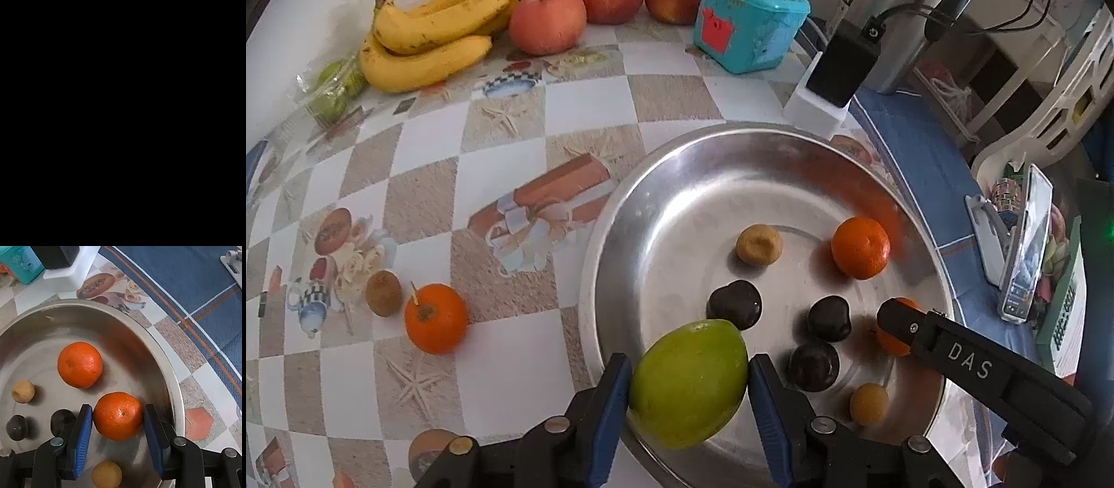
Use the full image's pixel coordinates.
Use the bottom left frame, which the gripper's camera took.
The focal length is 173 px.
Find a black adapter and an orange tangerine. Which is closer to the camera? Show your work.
Black adapter: at (71, 255), depth ≈ 17.7 cm
Orange tangerine: at (117, 421), depth ≈ 11.2 cm
Depths: 11.2 < 17.7
Answer: orange tangerine
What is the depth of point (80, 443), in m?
0.079
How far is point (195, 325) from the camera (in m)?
0.159
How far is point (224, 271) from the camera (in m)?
0.175
